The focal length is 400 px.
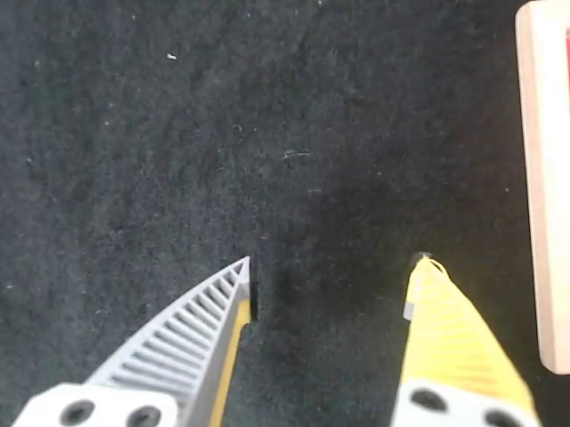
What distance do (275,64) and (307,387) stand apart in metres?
0.110

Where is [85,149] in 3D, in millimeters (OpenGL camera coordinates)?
(-63, 20, -136)

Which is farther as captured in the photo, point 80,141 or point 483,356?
point 80,141

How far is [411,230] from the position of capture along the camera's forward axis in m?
0.135

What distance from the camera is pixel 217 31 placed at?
13.0 centimetres

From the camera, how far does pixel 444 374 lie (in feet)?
0.269

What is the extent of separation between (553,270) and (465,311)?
56 millimetres

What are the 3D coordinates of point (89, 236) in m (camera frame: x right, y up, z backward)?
(-0.064, -0.009, -0.139)

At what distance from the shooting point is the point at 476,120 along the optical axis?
13.0 centimetres

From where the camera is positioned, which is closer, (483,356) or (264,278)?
(483,356)

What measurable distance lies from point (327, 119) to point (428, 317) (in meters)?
0.067

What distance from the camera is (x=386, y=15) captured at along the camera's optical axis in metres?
0.128

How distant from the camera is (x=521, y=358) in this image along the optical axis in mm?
138

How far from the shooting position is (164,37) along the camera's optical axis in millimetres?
131

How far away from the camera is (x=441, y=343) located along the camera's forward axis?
0.297 feet

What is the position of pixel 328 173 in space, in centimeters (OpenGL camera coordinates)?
(1.7, 1.1, -13.4)

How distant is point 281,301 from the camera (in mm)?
139

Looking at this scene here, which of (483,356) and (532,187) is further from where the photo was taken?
(532,187)

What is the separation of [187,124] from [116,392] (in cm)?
8.6

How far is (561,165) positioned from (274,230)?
0.307 ft

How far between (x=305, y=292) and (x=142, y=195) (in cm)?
6.5
